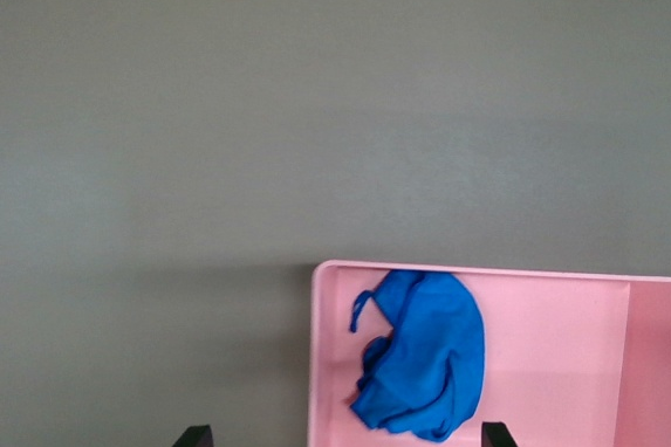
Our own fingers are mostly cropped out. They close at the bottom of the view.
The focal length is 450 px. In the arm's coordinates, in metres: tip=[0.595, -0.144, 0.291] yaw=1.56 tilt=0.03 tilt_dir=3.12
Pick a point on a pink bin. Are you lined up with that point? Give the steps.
Pink bin: pixel (597, 355)
Going straight down, the gripper lands at: (363, 301)
Error right in the picture ≈ 0.243 m
Error up in the picture ≈ -0.060 m
Picture right, in the arm's axes = (cos(yaw), sin(yaw)) = (cos(1.56), sin(1.56)) = (0.011, 1.000)
Picture up, in the arm's axes = (-sin(yaw), cos(yaw)) = (-1.000, 0.011)
Move = error right × picture right + error up × picture up = 0.243 × (0.011, 1.000) + (-0.060) × (-1.000, 0.011) = (0.063, 0.242) m
Target = tip + move = (0.595, -0.144) + (0.063, 0.242) = (0.658, 0.098) m
Length of the move = √(0.063² + 0.242²) = 0.250 m
Lined up (within 0.02 m)? 0.250 ≥ 0.02, so no
